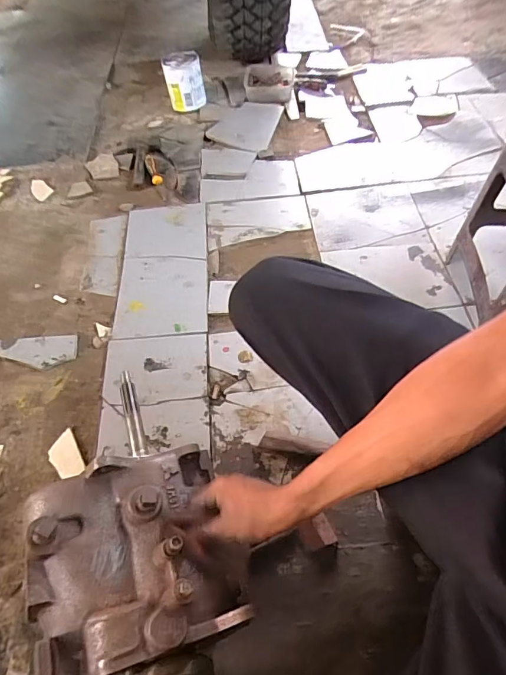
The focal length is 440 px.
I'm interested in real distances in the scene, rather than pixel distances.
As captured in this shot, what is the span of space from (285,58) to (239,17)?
1.186ft

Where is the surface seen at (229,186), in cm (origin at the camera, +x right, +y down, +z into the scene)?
(-5.9, -38.3, 111.8)

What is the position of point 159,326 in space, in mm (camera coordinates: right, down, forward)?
(-185, -22, 872)

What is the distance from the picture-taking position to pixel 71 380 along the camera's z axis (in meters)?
0.83

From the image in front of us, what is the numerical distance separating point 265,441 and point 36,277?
0.64 m

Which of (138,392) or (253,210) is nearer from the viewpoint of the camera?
(138,392)

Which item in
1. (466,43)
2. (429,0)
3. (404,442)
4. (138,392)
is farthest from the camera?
(429,0)

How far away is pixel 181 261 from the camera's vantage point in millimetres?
983

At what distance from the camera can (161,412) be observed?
0.77 metres

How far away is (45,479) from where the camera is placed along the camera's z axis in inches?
28.79

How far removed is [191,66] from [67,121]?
1.335 ft

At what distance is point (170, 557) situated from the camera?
44.4cm

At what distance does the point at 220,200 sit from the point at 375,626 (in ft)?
2.99

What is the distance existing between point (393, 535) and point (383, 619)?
0.11 metres

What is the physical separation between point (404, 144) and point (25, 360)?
1.09 meters

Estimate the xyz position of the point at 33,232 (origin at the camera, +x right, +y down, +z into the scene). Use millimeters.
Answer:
(-533, -255, 1073)

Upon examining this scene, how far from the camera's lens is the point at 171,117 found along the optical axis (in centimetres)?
133.8

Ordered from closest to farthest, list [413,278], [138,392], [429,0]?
[138,392] < [413,278] < [429,0]

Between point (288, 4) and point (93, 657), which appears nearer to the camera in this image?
point (93, 657)

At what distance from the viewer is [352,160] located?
3.837 feet

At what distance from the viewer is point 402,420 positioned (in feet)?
1.27

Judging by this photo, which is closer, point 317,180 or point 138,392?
point 138,392

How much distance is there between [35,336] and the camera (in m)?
0.89
